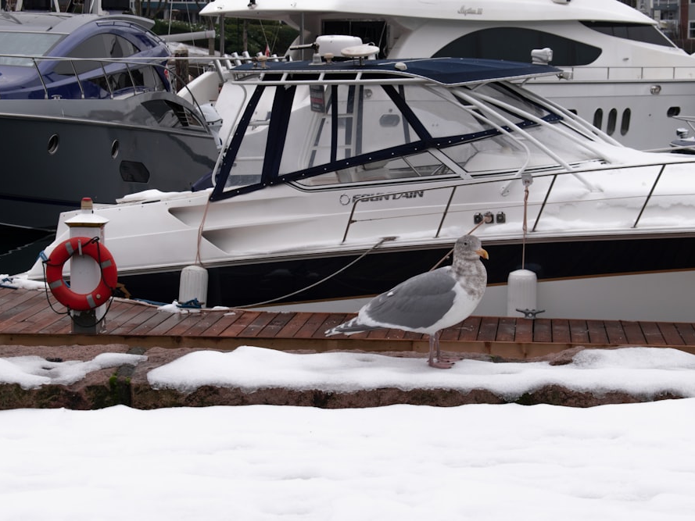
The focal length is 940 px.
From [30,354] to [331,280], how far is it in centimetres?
321

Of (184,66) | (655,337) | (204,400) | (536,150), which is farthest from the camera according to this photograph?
(184,66)

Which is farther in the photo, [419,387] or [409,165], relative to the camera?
[409,165]

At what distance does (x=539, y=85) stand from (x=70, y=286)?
11095 mm

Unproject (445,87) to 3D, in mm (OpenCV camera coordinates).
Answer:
(810, -1432, 7789)

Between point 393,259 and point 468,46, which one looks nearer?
point 393,259

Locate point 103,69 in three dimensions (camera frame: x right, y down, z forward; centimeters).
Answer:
(-406, -317, 1572)

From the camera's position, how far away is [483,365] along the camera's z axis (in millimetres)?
4989

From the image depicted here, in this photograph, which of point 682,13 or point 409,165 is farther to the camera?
point 682,13

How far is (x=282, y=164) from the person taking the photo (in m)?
8.03

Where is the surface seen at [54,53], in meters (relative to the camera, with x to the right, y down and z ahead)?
(-4.72, -3.33, 15.23)

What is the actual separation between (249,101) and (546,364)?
13.3 ft

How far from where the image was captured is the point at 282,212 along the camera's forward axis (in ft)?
26.3

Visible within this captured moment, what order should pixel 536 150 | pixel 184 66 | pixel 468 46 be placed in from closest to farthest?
pixel 536 150 < pixel 468 46 < pixel 184 66

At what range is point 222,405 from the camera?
4553mm

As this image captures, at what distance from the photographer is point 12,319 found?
7.48m

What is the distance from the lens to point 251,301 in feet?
26.6

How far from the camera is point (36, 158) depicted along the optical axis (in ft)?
47.8

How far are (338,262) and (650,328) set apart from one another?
251 centimetres

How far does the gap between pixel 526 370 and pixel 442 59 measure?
4146 mm

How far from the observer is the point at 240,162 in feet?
26.7

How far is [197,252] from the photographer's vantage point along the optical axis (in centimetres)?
804

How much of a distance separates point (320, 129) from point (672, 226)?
2.99m
